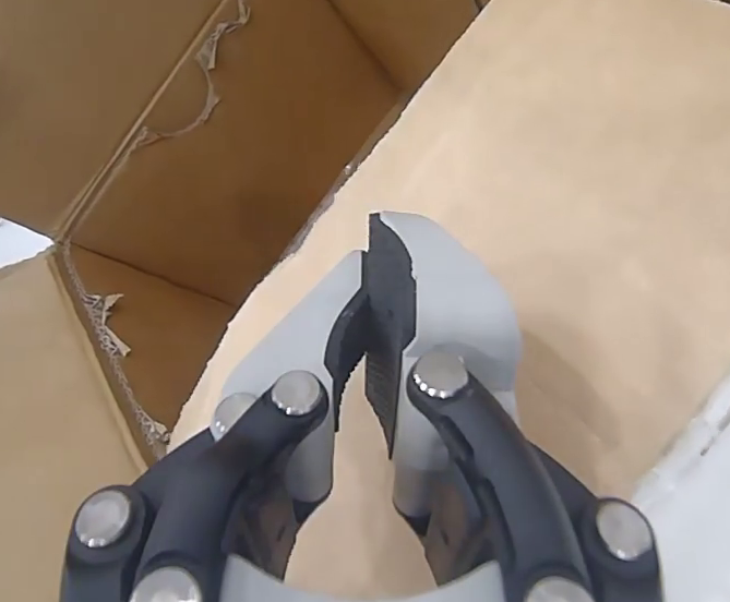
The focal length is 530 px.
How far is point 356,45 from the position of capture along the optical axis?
1.156 feet

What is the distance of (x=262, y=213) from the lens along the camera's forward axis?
1.255 feet

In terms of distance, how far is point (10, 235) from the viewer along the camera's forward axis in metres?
2.167

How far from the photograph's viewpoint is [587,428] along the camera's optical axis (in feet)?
0.402

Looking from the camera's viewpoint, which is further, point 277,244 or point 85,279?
point 277,244

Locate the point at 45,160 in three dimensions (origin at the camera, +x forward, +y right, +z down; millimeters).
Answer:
(282, -177, -76)

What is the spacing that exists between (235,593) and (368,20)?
0.317 metres

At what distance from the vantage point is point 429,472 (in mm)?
90

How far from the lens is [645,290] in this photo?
4.73 inches

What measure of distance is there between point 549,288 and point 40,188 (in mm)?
284

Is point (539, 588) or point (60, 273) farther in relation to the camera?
point (60, 273)

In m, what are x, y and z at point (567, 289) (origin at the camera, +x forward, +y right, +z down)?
(0.130, 0.050, -0.002)

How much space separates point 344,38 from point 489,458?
13.31 inches

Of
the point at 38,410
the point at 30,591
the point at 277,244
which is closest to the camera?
the point at 30,591

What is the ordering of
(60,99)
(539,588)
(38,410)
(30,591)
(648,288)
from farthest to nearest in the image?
1. (60,99)
2. (38,410)
3. (30,591)
4. (648,288)
5. (539,588)

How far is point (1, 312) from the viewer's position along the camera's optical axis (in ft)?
0.906

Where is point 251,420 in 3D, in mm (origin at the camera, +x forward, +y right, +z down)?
(83, -18, 19)

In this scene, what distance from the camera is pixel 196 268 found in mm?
378

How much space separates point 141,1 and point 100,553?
0.287 m

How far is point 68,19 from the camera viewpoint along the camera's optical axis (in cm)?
25.1

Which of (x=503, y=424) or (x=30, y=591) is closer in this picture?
(x=503, y=424)

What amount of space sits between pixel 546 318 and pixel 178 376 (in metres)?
0.212

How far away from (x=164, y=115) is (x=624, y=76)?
263 millimetres
